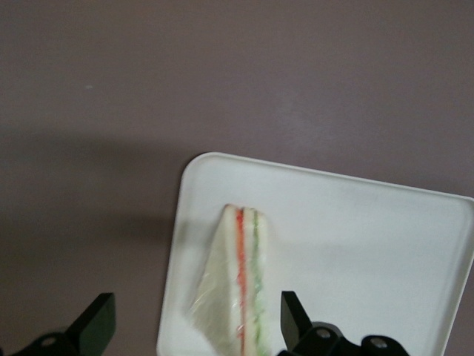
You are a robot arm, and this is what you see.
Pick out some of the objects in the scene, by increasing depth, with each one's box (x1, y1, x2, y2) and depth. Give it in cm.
wrapped sandwich: [192, 205, 270, 356]; 32.7 cm
white plastic tray: [157, 153, 474, 356]; 35.8 cm

